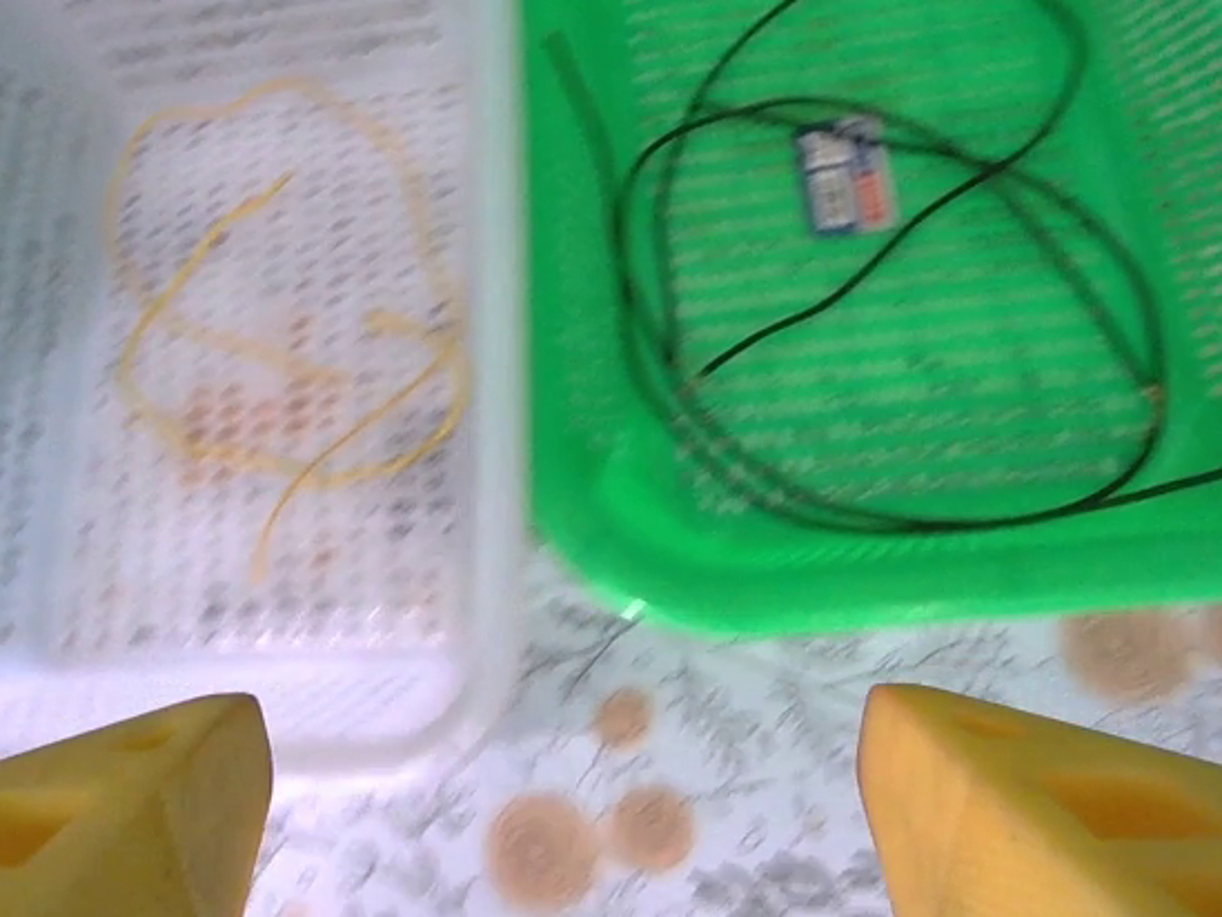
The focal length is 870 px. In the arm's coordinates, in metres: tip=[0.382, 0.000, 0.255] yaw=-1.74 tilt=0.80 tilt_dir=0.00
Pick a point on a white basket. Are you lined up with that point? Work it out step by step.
White basket: pixel (484, 312)
Going straight down, the gripper lands at: (673, 718)
Offset right in the picture ≈ -0.044 m
Offset up in the picture ≈ 0.117 m
Picture right, in the arm's axes = (cos(yaw), sin(yaw)) = (cos(-1.74), sin(-1.74)) = (-0.168, -0.986)
Picture up, in the arm's axes = (-sin(yaw), cos(yaw)) = (0.986, -0.168)
Move = offset right × picture right + offset up × picture up = -0.044 × (-0.168, -0.986) + 0.117 × (0.986, -0.168) = (0.123, 0.024) m
New position = tip + move = (0.382, 0.000) + (0.123, 0.024) = (0.505, 0.024) m
Length of the move = √(0.123² + 0.024²) = 0.125 m
Lined up (within 0.02 m)? 0.125 ≥ 0.02, so no
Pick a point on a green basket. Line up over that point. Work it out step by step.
Green basket: pixel (570, 446)
Going straight down, the gripper lands at: (673, 718)
Offset right in the picture ≈ -0.022 m
Offset up in the picture ≈ 0.078 m
Picture right, in the arm's axes = (cos(yaw), sin(yaw)) = (cos(-1.74), sin(-1.74)) = (-0.168, -0.986)
Picture up, in the arm's axes = (-sin(yaw), cos(yaw)) = (0.986, -0.168)
Move = offset right × picture right + offset up × picture up = -0.022 × (-0.168, -0.986) + 0.078 × (0.986, -0.168) = (0.081, 0.009) m
New position = tip + move = (0.382, 0.000) + (0.081, 0.009) = (0.463, 0.009) m
Length of the move = √(0.081² + 0.009²) = 0.081 m
Lined up before moving (within 0.02 m)? 0.081 ≥ 0.02, so no
